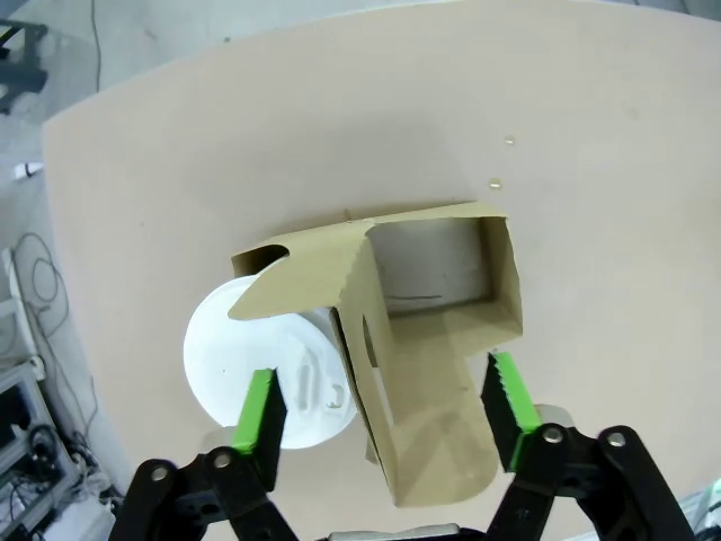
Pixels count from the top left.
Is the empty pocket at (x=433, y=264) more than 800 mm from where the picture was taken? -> No.
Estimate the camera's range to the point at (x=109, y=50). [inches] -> Close to 47.5 in.
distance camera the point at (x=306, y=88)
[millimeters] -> Close to 315 mm.
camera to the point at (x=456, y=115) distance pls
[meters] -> 0.312 m or so.
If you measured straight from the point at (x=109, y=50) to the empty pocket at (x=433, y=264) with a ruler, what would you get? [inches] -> Close to 63.3 in.
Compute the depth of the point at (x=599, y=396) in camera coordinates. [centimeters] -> Close to 35.1 cm.
